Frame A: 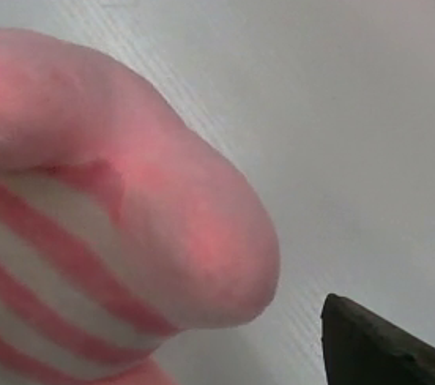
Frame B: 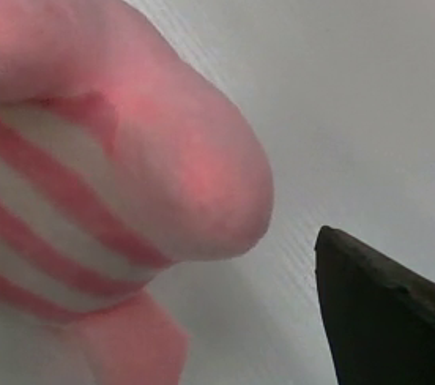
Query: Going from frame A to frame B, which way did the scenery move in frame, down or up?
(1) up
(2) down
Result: 1
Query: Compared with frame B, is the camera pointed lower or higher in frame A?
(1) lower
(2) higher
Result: 2
